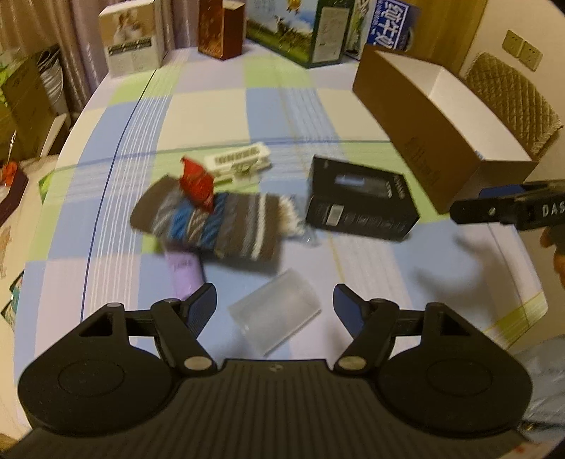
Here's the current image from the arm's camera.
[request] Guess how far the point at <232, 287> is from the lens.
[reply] Approximately 25.8 cm
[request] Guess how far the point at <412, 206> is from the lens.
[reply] Approximately 27.6 cm
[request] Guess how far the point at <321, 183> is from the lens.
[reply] Approximately 28.4 cm
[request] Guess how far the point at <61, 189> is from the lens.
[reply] Approximately 30.5 cm
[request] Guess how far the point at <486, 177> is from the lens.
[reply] Approximately 27.5 cm
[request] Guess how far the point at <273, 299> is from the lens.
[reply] Approximately 25.0 cm
